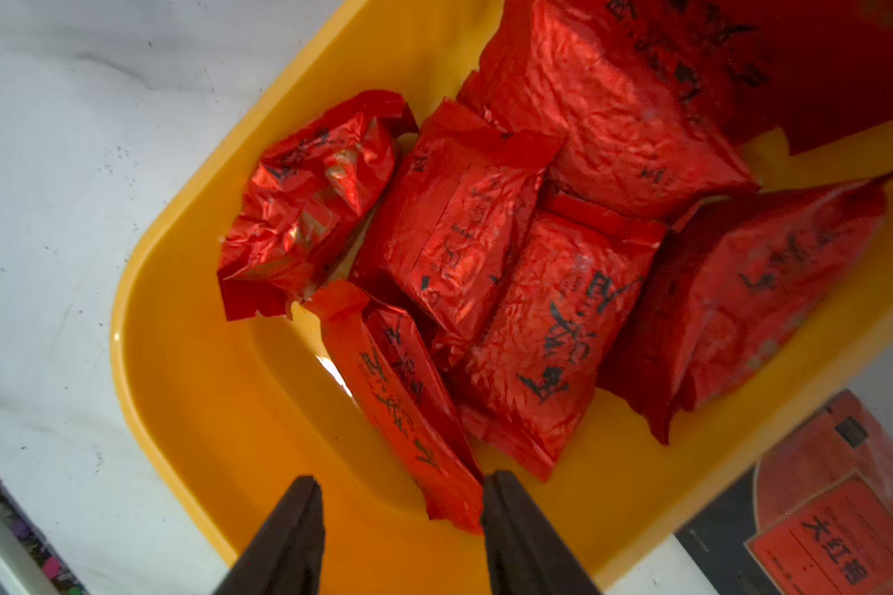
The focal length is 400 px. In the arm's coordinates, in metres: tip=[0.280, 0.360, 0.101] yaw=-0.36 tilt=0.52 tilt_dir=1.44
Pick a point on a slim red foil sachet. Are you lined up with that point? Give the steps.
Slim red foil sachet: pixel (405, 408)
Where the gripper would land: (416, 434)
Offset right in the picture ≈ -0.004 m
Offset up in the picture ≈ 0.008 m
Picture right, in the arm's axes = (cos(yaw), sin(yaw)) = (cos(-0.36), sin(-0.36)) = (0.936, -0.352)
Picture up, in the arm's axes = (-sin(yaw), cos(yaw)) = (0.352, 0.936)
Move = offset right × picture right + offset up × picture up = -0.004 × (0.936, -0.352) + 0.008 × (0.352, 0.936) = (-0.001, 0.009) m
Target = tip + move = (0.280, 0.360) + (-0.001, 0.009) = (0.279, 0.369) m
Length of the move = √((-0.001)² + 0.009²) = 0.009 m
Lined up (within 0.02 m)? 0.009 < 0.02, so yes
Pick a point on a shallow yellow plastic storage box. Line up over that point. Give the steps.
Shallow yellow plastic storage box: pixel (161, 293)
Where the gripper would land: (416, 434)
Offset right in the picture ≈ -0.087 m
Offset up in the picture ≈ 0.044 m
Picture right, in the arm's axes = (cos(yaw), sin(yaw)) = (cos(-0.36), sin(-0.36)) = (0.936, -0.352)
Picture up, in the arm's axes = (-sin(yaw), cos(yaw)) = (0.352, 0.936)
Move = offset right × picture right + offset up × picture up = -0.087 × (0.936, -0.352) + 0.044 × (0.352, 0.936) = (-0.066, 0.072) m
Target = tip + move = (0.280, 0.360) + (-0.066, 0.072) = (0.214, 0.432) m
Length of the move = √((-0.066)² + 0.072²) = 0.098 m
Lined up to begin with (within 0.02 m)? 0.098 ≥ 0.02, so no
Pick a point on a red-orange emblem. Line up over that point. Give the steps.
Red-orange emblem: pixel (842, 534)
Where the gripper would land: (416, 434)
Offset right in the picture ≈ 0.164 m
Offset up in the picture ≈ -0.042 m
Picture right, in the arm's axes = (cos(yaw), sin(yaw)) = (cos(-0.36), sin(-0.36)) = (0.936, -0.352)
Picture up, in the arm's axes = (-sin(yaw), cos(yaw)) = (0.352, 0.936)
Move = offset right × picture right + offset up × picture up = 0.164 × (0.936, -0.352) + (-0.042) × (0.352, 0.936) = (0.139, -0.097) m
Target = tip + move = (0.280, 0.360) + (0.139, -0.097) = (0.419, 0.263) m
Length of the move = √(0.139² + (-0.097)²) = 0.169 m
Lined up to begin with (within 0.02 m)? 0.169 ≥ 0.02, so no
